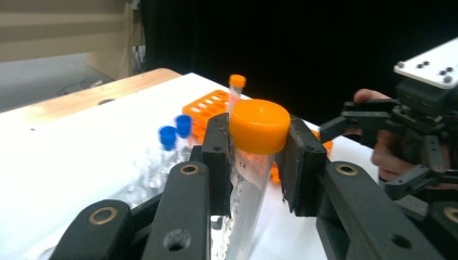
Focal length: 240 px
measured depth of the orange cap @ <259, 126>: 8.6 cm.
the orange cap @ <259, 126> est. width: 2.3 cm.
